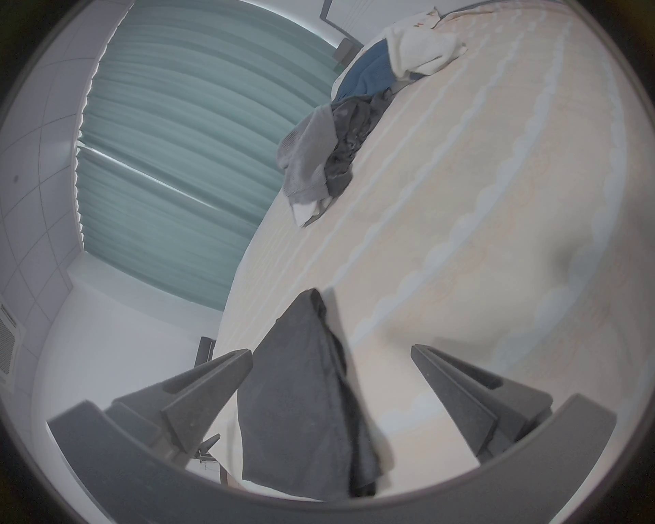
relative depth the spot at <255, 200> wrt the spot at <351, 339>: 1362 mm
farthest of the spot at <356, 391> and the spot at <359, 263>: the spot at <359, 263>
distance from camera to the spot at <461, 275>: 96 mm
